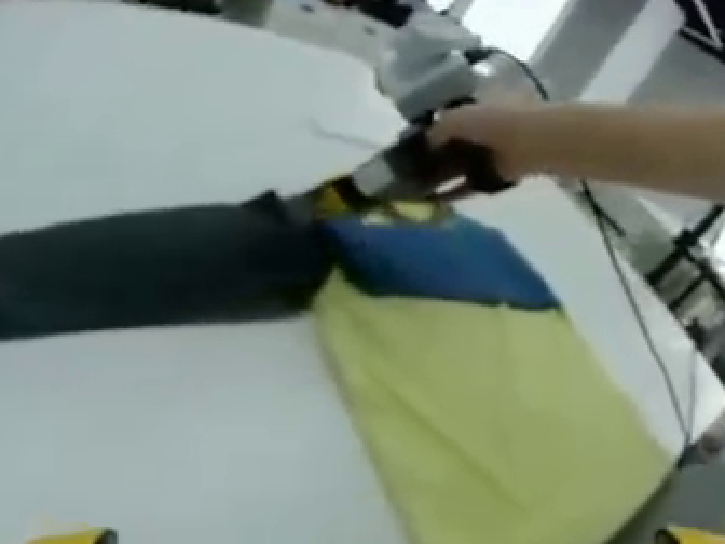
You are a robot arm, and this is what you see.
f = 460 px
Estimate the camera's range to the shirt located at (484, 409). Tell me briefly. The range from the camera to the shirt located at (484, 409) is 13.4 in.
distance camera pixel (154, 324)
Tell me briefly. The camera sees pixel (154, 324) at a depth of 10.5 in.
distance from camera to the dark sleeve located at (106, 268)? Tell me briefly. The range from the camera to the dark sleeve located at (106, 268) is 11.0 in.
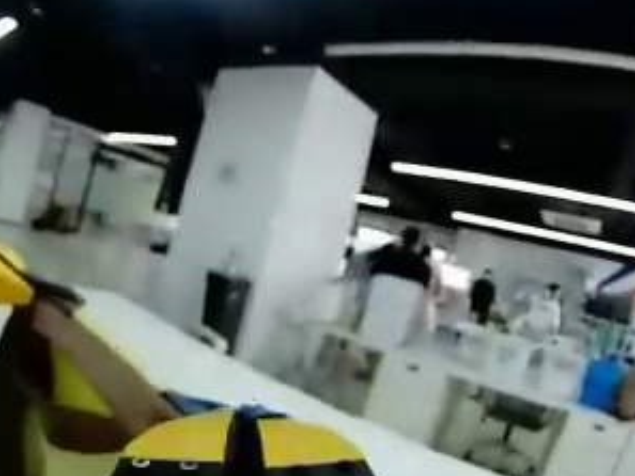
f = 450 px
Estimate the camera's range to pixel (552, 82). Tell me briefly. The range from the camera to pixel (552, 82) is 114.2 in.
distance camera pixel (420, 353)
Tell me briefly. The camera sees pixel (420, 353) at a depth of 106.2 in.
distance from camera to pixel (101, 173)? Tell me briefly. The range from the camera to pixel (101, 173) is 257.6 in.
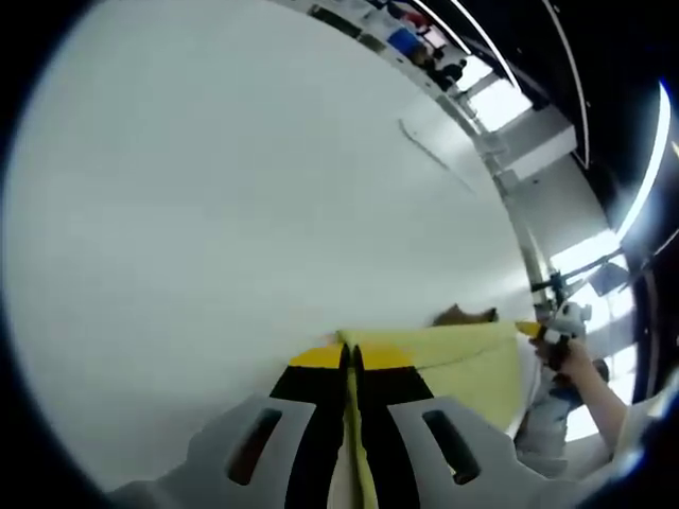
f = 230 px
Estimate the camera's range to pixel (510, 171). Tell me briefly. The range from the camera to pixel (510, 171) is 111.5 in.
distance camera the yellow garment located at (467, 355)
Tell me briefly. The camera sees the yellow garment located at (467, 355) at a depth of 7.0 in.
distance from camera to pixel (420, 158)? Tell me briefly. The range from the camera to pixel (420, 158) is 12.5 in.
